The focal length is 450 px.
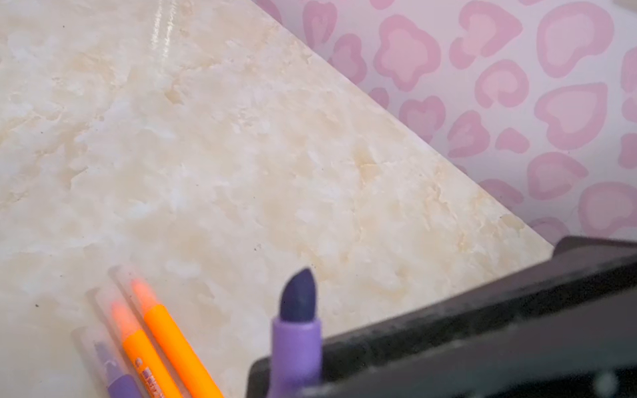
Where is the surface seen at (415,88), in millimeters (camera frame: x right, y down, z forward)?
(127, -134, 635)

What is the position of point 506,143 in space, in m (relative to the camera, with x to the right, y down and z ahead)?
(0.236, -0.062, 0.601)

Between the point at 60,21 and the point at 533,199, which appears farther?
the point at 533,199

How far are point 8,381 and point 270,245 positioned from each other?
0.662ft

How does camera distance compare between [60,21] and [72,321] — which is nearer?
[72,321]

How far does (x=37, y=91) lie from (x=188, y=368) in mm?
263

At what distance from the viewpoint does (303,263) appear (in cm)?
37.1

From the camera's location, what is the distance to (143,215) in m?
0.335

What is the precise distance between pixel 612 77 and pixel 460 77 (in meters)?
0.159

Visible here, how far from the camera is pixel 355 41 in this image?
0.652 metres

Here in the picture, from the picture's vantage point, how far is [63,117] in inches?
14.39

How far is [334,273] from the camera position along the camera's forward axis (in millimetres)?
379

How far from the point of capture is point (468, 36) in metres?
0.580

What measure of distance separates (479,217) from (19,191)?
453mm

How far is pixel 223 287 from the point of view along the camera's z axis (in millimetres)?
323

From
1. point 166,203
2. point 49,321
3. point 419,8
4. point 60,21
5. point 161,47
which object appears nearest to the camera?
point 49,321

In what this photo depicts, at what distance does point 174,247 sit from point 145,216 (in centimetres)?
3.3

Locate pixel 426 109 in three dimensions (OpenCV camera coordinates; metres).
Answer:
(0.143, -0.108, 0.637)

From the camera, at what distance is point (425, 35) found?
23.81 inches

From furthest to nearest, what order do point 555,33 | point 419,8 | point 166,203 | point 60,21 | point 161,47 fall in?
point 419,8 > point 555,33 > point 161,47 > point 60,21 > point 166,203

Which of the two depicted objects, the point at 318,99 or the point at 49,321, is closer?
the point at 49,321

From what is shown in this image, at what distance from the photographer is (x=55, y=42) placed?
1.379 ft

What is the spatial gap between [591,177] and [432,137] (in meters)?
0.196
